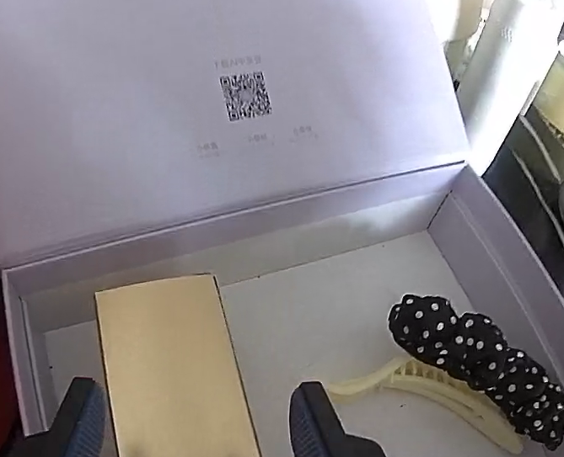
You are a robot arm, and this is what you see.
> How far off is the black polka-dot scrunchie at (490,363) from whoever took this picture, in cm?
Approx. 20.0 cm.
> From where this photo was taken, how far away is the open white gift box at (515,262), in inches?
Approx. 9.1 in.
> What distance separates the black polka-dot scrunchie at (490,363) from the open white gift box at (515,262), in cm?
Approx. 5.6 cm.
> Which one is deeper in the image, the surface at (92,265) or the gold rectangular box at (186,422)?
The surface at (92,265).
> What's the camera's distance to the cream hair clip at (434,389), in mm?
Approx. 219 mm.
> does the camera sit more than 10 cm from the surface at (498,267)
Yes.
